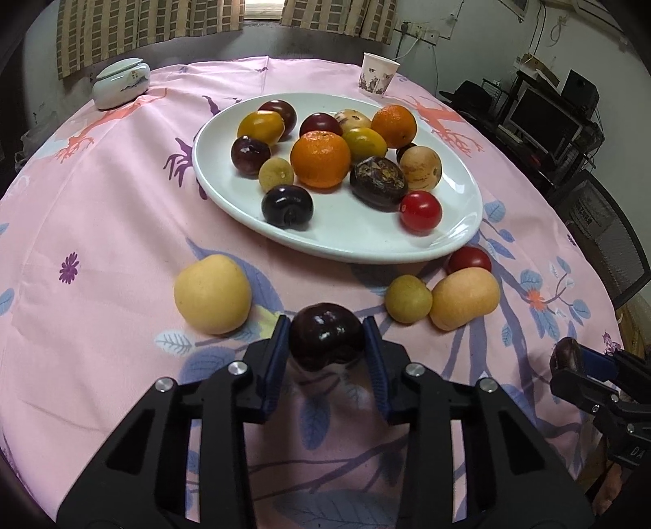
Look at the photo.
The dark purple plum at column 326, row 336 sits 10.4 cm from the camera.
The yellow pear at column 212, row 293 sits 10.2 cm from the camera.
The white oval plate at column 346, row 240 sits 16.1 cm from the camera.
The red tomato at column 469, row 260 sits 14.8 cm from the camera.
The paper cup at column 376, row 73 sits 35.6 cm from the camera.
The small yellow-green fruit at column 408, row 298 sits 12.8 cm from the camera.
